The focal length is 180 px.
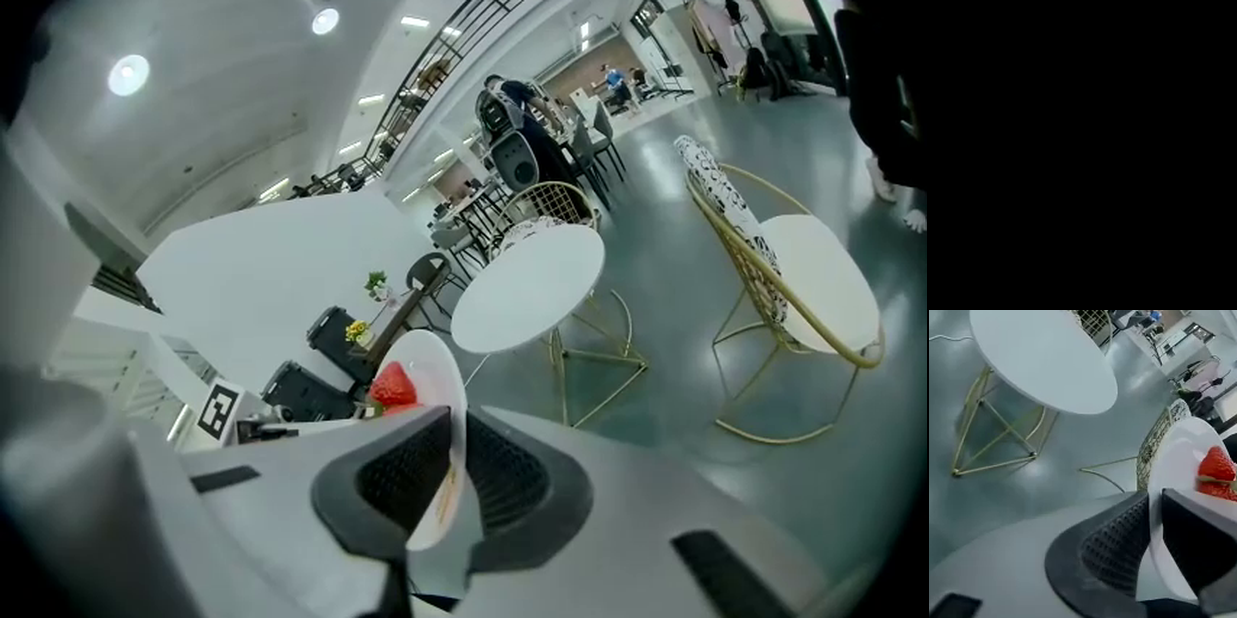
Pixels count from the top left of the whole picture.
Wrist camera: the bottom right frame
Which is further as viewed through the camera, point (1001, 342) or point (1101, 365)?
point (1101, 365)

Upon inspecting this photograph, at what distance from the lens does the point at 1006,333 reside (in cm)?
37.6

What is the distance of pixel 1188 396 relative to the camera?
363.9 cm

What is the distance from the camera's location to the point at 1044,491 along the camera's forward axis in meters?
1.097

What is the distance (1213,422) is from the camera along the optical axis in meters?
3.498

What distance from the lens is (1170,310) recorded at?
3.515m

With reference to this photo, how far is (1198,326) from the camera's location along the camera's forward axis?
3.541 meters

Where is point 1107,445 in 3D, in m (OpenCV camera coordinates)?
(0.204, -0.154, 1.571)

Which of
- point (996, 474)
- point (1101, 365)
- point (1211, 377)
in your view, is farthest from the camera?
point (1211, 377)

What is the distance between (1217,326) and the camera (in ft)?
9.912

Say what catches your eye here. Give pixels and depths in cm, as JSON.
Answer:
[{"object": "table", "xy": [1044, 347], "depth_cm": 45.5}]

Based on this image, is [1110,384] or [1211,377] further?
[1211,377]

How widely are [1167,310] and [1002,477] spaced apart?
18.973 feet

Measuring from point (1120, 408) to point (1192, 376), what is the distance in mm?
3228

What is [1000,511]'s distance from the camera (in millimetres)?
916

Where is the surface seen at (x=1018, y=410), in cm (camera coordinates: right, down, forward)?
(-42.1, -31.0, 115.3)

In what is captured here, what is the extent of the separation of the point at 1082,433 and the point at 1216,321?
17.006 feet

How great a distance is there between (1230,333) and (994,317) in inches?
224.29
